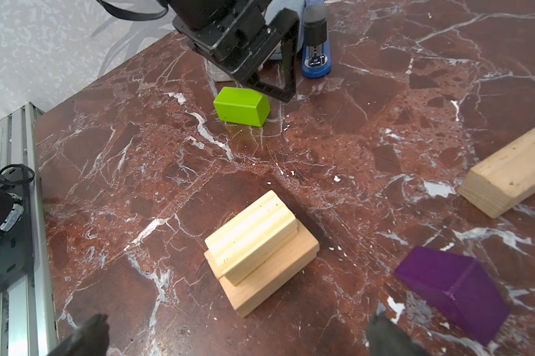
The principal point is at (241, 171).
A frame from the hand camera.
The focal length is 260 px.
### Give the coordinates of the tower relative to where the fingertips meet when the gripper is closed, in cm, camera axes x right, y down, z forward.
1.8, -0.5, 8.1

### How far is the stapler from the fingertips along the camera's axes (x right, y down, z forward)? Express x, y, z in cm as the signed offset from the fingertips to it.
9.8, -20.0, 22.0

